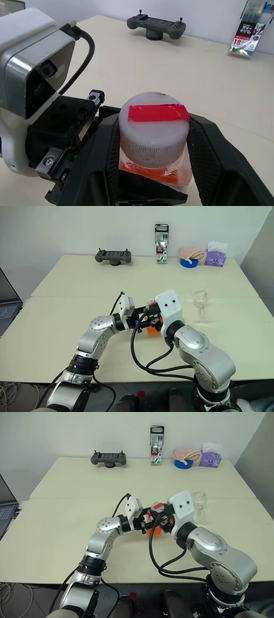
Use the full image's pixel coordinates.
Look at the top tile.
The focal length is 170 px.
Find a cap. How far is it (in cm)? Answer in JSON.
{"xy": [154, 122], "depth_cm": 8.8}
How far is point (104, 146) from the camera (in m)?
0.067
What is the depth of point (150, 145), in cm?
8.0
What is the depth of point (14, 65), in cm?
7.4
